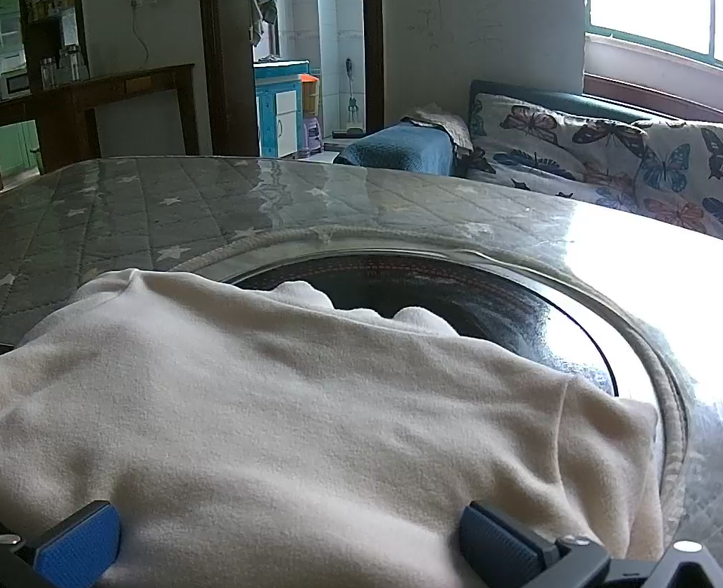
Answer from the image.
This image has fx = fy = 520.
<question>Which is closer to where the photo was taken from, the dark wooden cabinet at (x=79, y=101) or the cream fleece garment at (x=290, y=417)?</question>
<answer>The cream fleece garment.</answer>
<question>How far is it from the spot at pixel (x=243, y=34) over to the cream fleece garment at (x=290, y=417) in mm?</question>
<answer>2618 mm.</answer>
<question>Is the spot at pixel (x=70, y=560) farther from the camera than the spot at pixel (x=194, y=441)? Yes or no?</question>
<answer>No.</answer>
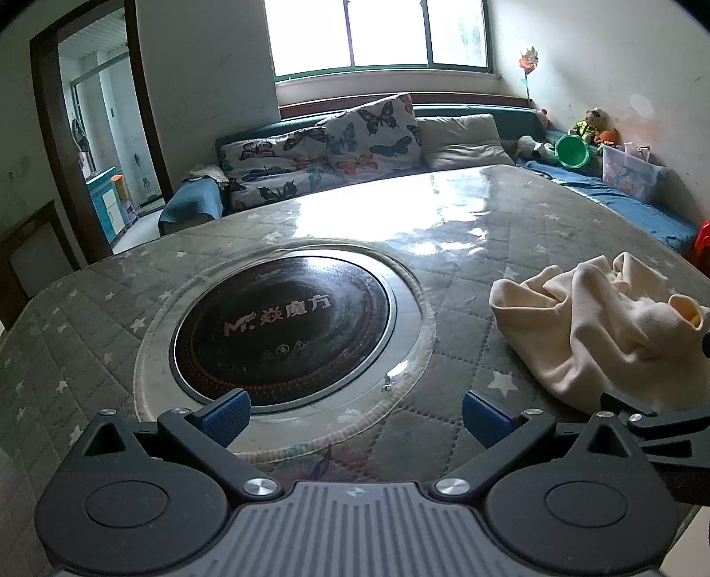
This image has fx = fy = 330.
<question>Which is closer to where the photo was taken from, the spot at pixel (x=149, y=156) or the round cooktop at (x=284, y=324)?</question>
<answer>The round cooktop at (x=284, y=324).</answer>
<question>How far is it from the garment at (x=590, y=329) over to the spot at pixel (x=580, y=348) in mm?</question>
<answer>18 mm.</answer>
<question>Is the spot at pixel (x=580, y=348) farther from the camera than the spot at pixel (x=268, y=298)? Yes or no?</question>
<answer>No.</answer>
